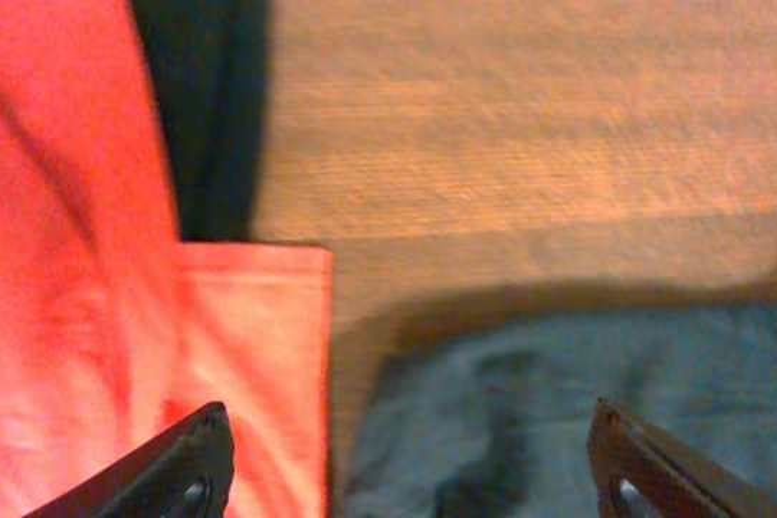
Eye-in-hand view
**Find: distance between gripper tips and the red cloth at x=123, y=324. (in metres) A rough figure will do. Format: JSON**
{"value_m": 0.12}

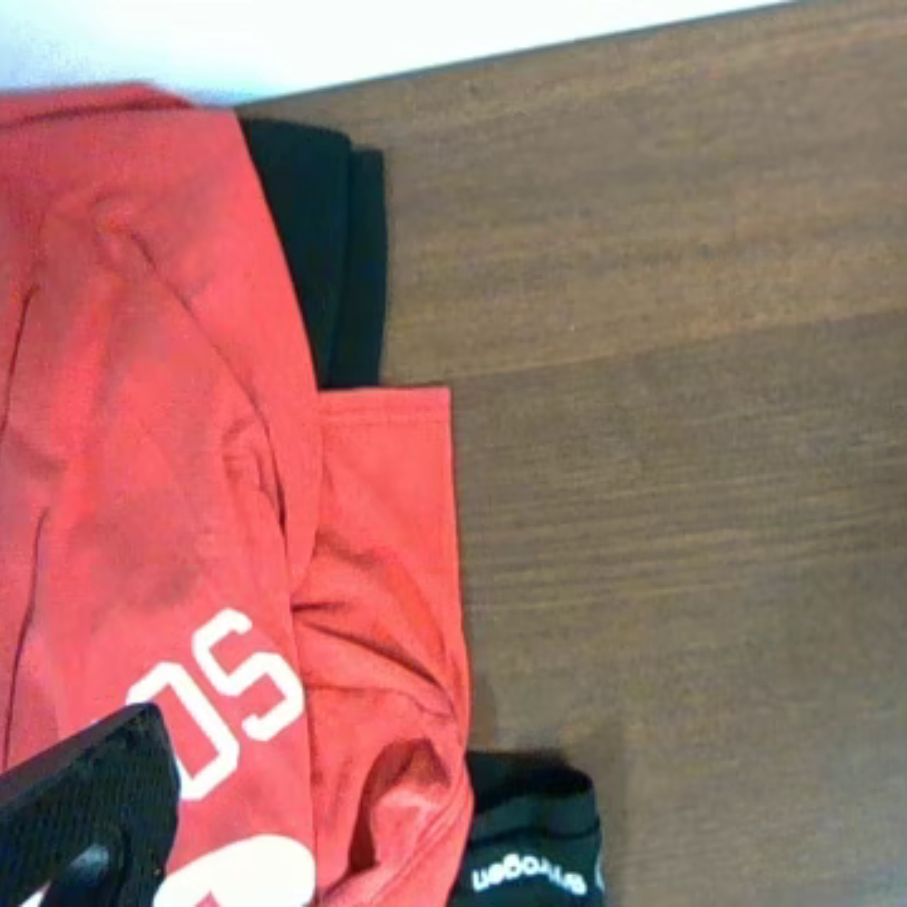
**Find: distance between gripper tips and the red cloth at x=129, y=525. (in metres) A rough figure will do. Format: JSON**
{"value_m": 0.30}

